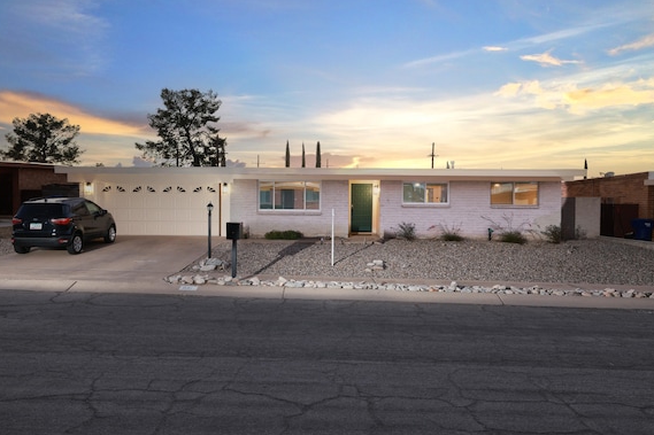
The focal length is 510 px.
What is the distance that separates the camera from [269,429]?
166 inches

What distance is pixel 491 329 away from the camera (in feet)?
26.0

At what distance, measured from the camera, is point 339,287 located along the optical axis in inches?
450

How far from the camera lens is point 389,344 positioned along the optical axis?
22.8 feet

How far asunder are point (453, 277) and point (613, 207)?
13785mm

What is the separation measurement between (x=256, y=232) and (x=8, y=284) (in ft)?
33.4

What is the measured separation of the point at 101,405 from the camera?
462 centimetres

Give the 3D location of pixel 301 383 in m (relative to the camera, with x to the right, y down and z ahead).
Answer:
(-0.26, 1.74, 5.33)

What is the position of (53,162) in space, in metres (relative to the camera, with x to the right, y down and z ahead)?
(-21.76, -4.38, 40.46)

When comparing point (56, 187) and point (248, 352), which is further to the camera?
point (56, 187)

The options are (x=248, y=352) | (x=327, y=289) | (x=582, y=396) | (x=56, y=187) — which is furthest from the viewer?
(x=56, y=187)

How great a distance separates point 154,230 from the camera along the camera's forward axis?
68.7 ft

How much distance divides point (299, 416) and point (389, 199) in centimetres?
1620

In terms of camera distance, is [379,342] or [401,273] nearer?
[379,342]

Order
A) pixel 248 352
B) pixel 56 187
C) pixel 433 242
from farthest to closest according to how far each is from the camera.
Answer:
pixel 56 187
pixel 433 242
pixel 248 352

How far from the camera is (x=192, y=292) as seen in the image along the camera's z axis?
1067cm

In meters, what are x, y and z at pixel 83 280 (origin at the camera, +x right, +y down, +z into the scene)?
(-5.50, 1.43, 11.46)

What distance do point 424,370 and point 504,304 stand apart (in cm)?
485

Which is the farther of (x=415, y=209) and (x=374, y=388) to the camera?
(x=415, y=209)

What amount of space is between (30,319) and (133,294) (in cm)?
258

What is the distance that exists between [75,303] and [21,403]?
16.7 ft

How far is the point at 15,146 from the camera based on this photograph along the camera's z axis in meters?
40.1

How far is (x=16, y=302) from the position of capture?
932 cm
